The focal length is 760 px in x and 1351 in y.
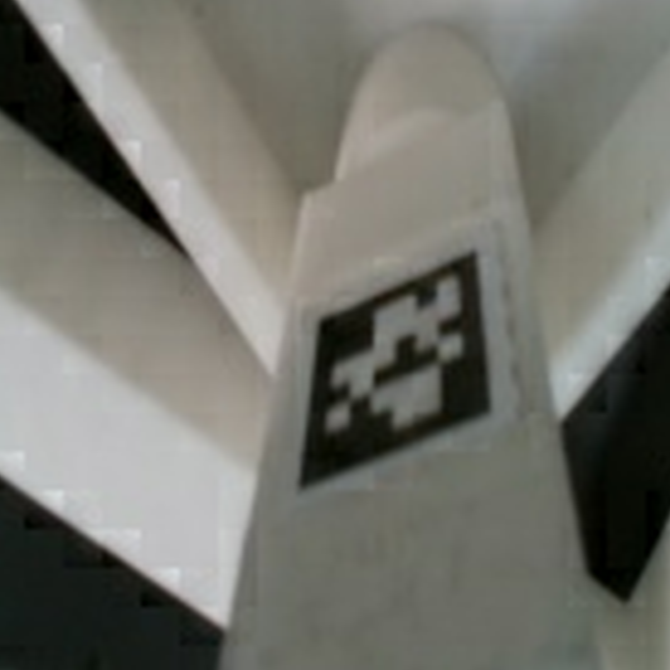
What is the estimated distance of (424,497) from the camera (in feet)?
0.227

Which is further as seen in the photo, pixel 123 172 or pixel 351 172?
pixel 123 172

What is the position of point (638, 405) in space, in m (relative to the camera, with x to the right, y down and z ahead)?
(0.064, 0.008, 0.158)

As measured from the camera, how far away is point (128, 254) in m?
0.147

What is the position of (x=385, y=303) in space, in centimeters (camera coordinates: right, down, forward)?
(0.6, -0.2, 9.1)

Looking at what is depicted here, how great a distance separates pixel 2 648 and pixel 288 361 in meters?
0.129

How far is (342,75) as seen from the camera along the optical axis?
14.0cm

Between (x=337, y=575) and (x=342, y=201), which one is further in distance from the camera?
(x=342, y=201)

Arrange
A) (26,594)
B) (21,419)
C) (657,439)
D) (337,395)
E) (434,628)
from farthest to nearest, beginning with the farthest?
(26,594), (657,439), (21,419), (337,395), (434,628)

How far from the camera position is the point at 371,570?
0.066m

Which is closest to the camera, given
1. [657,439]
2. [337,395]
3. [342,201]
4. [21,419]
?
[337,395]

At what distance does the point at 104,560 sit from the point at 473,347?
0.124 meters

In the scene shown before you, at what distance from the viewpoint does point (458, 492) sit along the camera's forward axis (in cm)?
6.8

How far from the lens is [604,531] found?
0.167 meters

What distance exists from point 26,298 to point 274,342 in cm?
4.1

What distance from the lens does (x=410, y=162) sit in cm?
10.9

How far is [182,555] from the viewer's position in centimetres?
14.1

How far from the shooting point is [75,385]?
132 mm

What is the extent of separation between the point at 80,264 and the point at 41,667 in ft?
0.251

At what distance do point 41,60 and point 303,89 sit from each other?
5.0 cm

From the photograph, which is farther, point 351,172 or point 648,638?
point 648,638

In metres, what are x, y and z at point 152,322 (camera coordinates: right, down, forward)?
(-0.033, -0.001, 0.142)
